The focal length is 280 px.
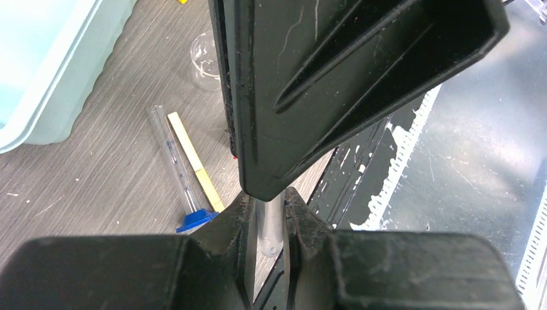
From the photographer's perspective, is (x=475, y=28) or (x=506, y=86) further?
(x=506, y=86)

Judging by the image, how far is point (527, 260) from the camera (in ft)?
1.838

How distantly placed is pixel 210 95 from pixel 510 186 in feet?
2.030

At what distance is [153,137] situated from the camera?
1.240 feet

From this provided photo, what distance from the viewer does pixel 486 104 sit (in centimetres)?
56.7

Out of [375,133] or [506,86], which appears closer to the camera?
[375,133]

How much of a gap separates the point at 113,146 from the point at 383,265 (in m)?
0.398

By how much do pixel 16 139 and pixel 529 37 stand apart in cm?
91.5

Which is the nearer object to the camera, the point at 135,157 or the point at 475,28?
the point at 475,28

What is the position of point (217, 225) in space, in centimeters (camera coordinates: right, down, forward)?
(-1.8, 2.2, 9.0)

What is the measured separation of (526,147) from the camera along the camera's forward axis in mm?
590

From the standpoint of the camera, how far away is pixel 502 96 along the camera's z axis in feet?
1.911

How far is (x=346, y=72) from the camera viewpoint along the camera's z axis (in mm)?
72

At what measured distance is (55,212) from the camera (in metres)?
0.337

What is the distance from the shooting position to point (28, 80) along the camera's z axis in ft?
1.108

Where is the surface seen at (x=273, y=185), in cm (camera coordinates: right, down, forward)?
(0.0, 0.9, 9.2)

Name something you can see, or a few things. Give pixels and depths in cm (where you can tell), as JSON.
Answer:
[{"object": "small clear tube", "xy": [271, 226]}, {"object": "tiny beaker", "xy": [206, 61]}, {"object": "teal bin", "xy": [45, 78], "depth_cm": 22.3}]

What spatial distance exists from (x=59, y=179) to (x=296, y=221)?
36.9 centimetres
